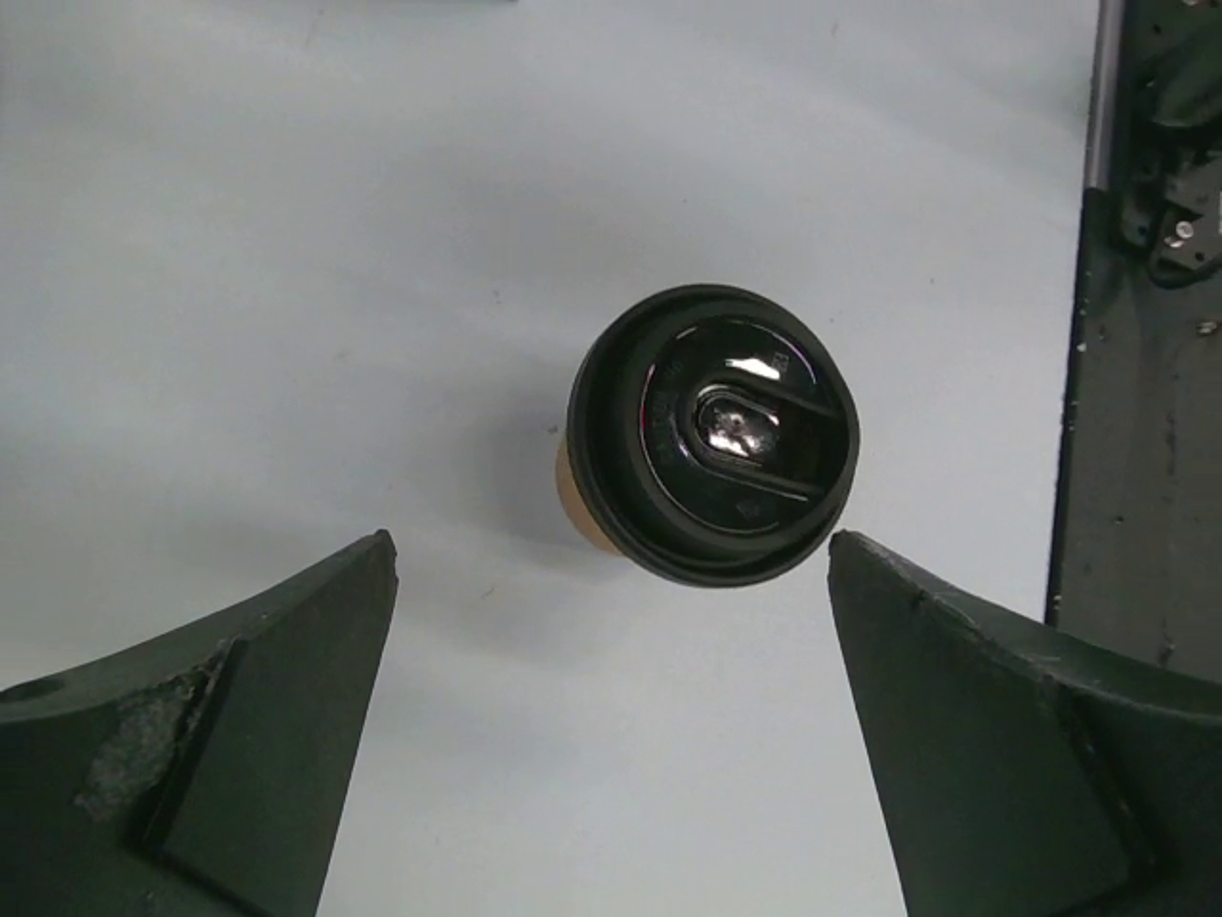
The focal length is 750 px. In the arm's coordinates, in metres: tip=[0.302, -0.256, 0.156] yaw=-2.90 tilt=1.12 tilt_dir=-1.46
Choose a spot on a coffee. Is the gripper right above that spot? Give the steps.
Coffee: pixel (713, 438)
Spot straight below the gripper: (514, 593)
Gap right in the picture ≈ 0.040 m
Gap up in the picture ≈ 0.037 m
Picture right, in the arm's axes = (cos(yaw), sin(yaw)) = (cos(-2.90), sin(-2.90)) = (-0.971, -0.239)
Picture up, in the arm's axes = (-sin(yaw), cos(yaw)) = (0.239, -0.971)
Move = gap right × picture right + gap up × picture up = 0.040 × (-0.971, -0.239) + 0.037 × (0.239, -0.971) = (-0.030, -0.045) m
Target = tip + move = (0.302, -0.256) + (-0.030, -0.045) = (0.272, -0.301) m
Distance to move = √((-0.030)² + (-0.045)²) = 0.054 m
Lined up (within 0.02 m)? 0.054 ≥ 0.02, so no
